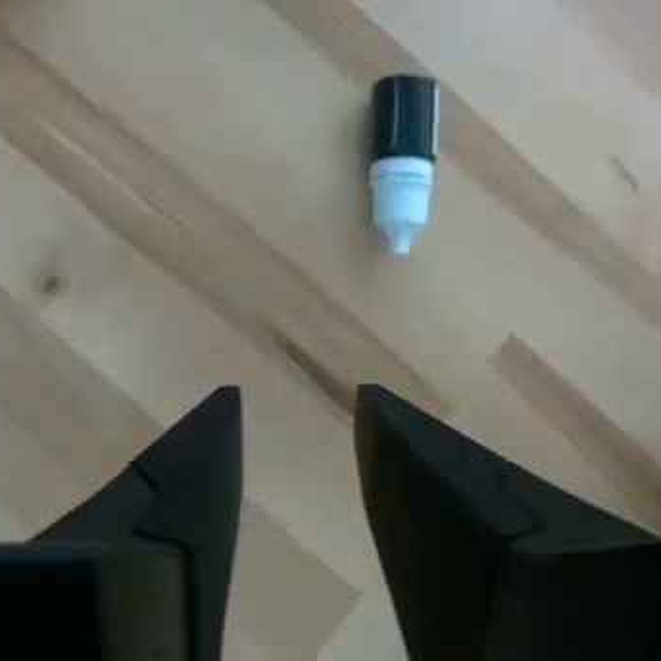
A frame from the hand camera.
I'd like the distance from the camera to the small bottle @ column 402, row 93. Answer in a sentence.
Seen from the camera, the small bottle @ column 402, row 93 lies at a depth of 0.169 meters.
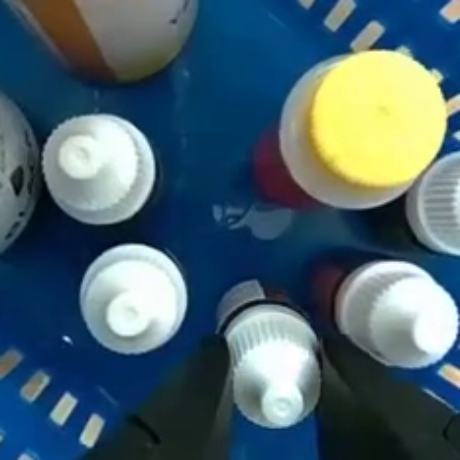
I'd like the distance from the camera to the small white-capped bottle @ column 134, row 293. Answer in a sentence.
Seen from the camera, the small white-capped bottle @ column 134, row 293 lies at a depth of 0.095 meters.
